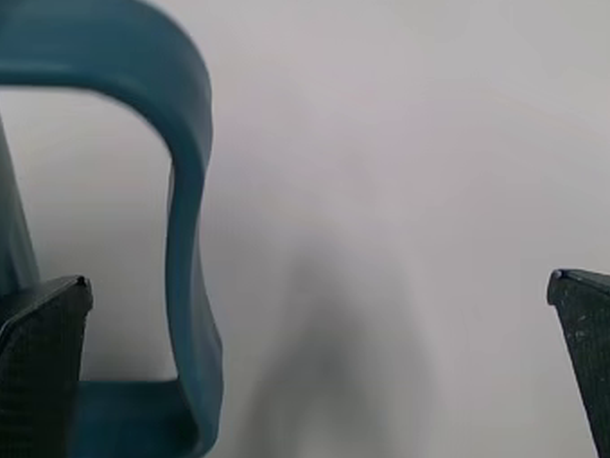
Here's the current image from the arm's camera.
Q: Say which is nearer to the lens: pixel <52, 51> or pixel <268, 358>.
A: pixel <52, 51>
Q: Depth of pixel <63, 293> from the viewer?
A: 0.087 m
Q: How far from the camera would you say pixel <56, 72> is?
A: 0.066 m
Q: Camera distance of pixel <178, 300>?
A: 0.094 m
